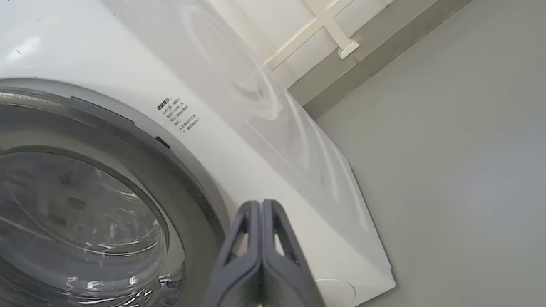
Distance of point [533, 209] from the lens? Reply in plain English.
Roughly 53.4 centimeters.
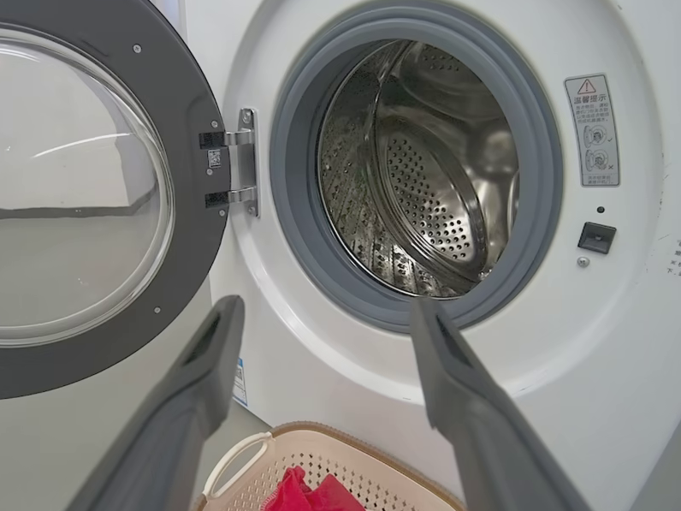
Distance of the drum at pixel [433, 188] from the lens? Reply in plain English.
Roughly 76.5 centimeters.
